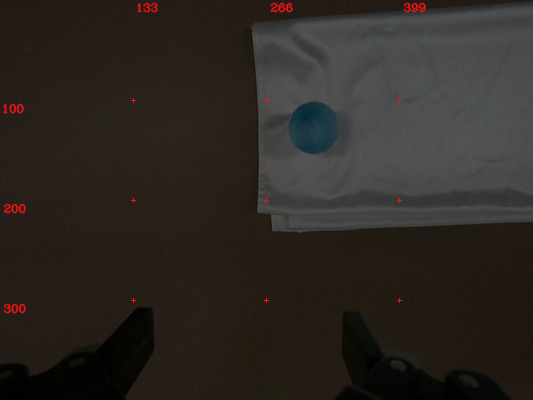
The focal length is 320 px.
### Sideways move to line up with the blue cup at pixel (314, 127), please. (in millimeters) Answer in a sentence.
The TCP must translate sideways to align with the blue cup at pixel (314, 127), by 75 millimetres right.

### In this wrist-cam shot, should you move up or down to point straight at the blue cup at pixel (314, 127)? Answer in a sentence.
The gripper, to aim squarely at the blue cup at pixel (314, 127), must move in the image up.

